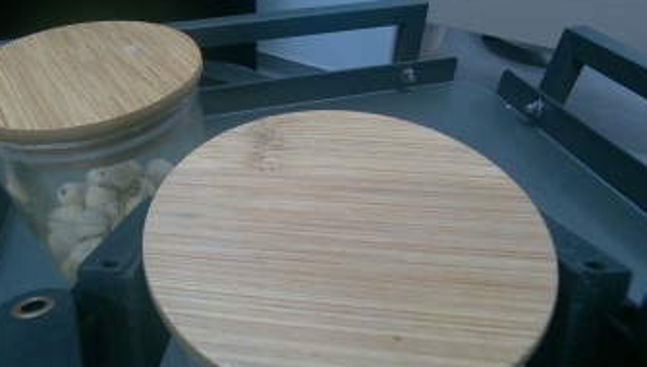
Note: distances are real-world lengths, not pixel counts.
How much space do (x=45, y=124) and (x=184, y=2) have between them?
1.470 m

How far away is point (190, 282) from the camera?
0.063m

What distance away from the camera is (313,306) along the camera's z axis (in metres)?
0.061

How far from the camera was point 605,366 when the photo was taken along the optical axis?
7.4 centimetres

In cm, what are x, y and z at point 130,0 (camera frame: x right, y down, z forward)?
(-64.7, -61.1, 135.9)

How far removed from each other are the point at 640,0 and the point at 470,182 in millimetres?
1383

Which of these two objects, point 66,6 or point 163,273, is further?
point 66,6

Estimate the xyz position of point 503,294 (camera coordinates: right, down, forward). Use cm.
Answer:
(2.7, 1.7, 6.4)

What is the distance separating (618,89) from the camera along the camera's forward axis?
5.745 feet

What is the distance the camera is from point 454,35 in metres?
2.111

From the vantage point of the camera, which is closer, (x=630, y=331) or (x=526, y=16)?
(x=630, y=331)

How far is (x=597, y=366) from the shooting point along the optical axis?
0.075m

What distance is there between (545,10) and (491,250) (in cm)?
141.4

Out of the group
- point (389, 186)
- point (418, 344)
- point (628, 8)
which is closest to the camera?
point (418, 344)

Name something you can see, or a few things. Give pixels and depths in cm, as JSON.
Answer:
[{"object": "round bamboo lid", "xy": [350, 267], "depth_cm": 6.6}]

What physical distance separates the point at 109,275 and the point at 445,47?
7.066 feet

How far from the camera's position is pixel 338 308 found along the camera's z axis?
61 millimetres

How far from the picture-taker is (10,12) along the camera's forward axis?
4.081 ft
